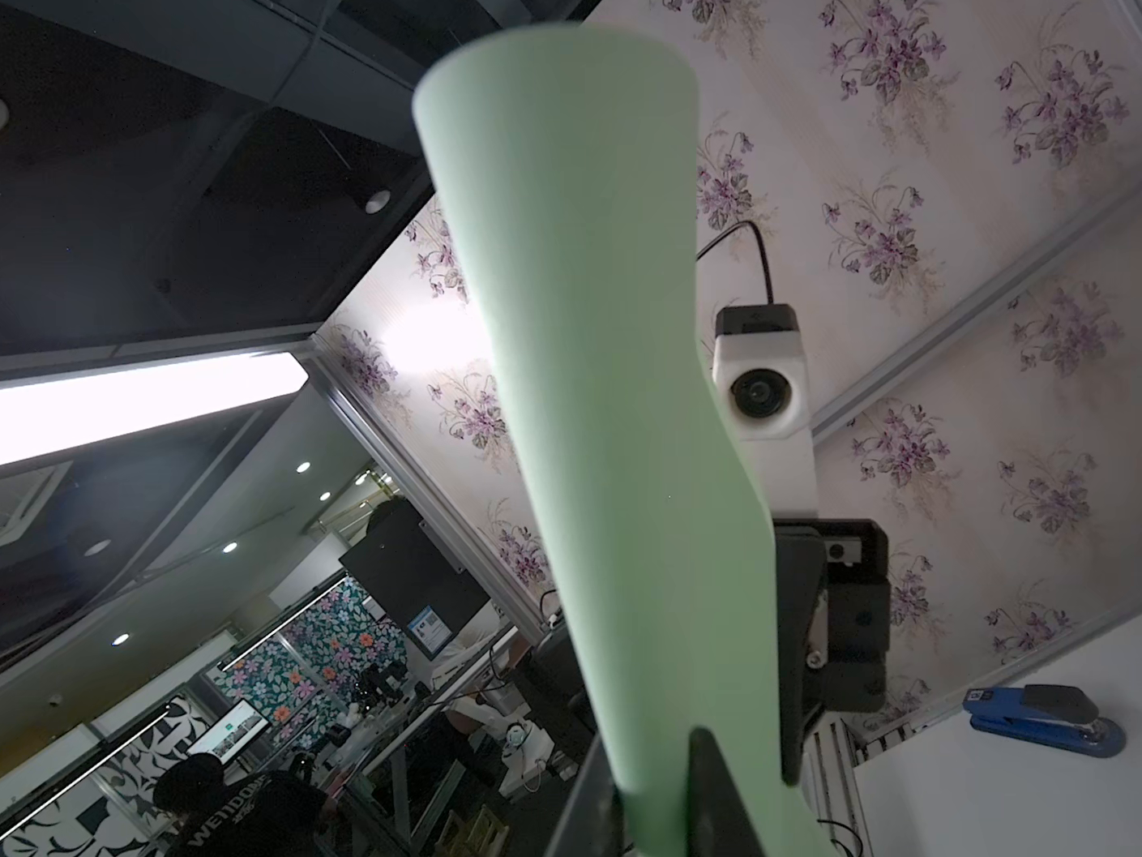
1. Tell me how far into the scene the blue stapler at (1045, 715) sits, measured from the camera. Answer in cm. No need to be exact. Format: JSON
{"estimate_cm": 59}
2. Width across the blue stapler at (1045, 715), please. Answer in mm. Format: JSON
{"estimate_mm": 66}
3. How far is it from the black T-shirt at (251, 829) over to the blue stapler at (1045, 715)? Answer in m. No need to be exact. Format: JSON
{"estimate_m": 2.91}
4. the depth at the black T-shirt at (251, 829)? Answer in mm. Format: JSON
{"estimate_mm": 2252}
